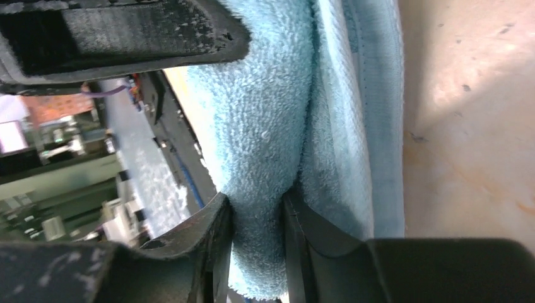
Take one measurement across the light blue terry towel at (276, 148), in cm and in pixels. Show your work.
Real span ≈ 8.1 cm
Edges: (203, 149), (400, 148)
Span in pixels = sqrt((400 - 203)^2 + (149 - 148)^2) = 197 px
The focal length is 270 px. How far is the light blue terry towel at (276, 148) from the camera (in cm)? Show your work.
Distance from the camera = focal length * real span / span in pixels = 270 * 8.1 / 197 = 11.1 cm
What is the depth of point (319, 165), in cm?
11.4
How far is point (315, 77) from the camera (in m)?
0.104
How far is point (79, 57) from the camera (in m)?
0.098
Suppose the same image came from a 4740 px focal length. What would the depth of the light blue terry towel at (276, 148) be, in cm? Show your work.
Distance from the camera = focal length * real span / span in pixels = 4740 * 8.1 / 197 = 194.9 cm
